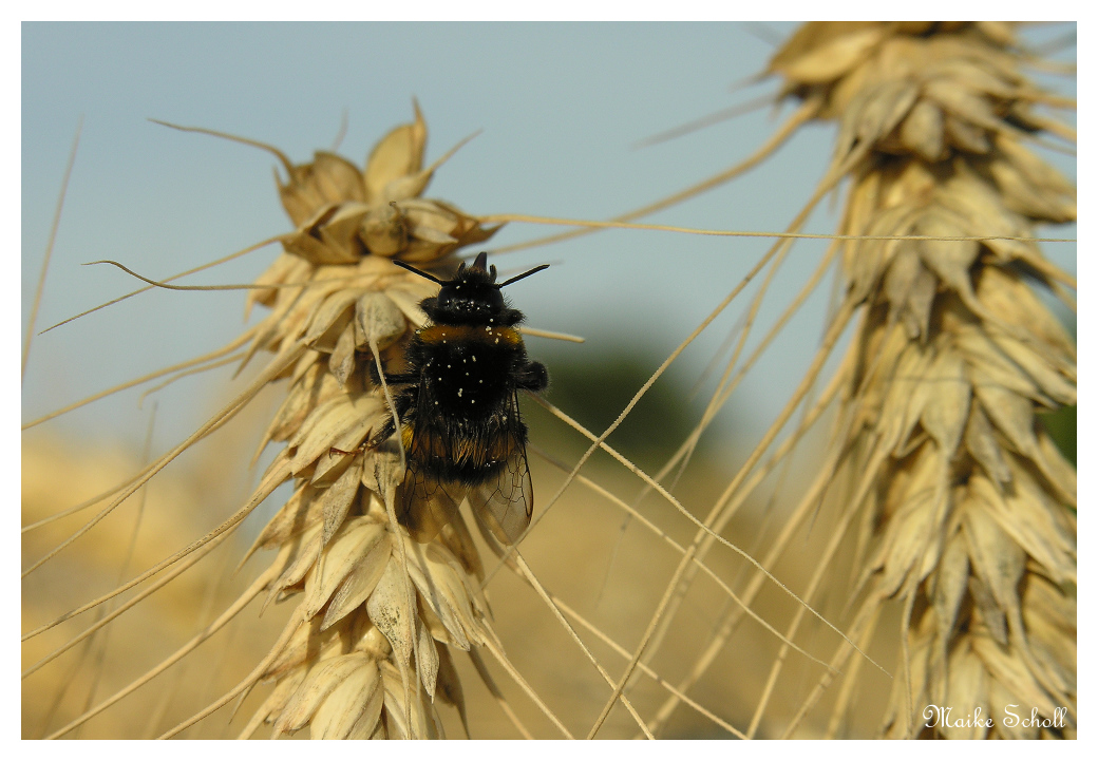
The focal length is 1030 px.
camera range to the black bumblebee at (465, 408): 6.9cm
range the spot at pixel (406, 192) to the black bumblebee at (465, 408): 1.5cm
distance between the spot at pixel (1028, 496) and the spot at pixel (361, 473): 4.8cm
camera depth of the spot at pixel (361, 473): 6.4cm
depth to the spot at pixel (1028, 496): 7.5cm
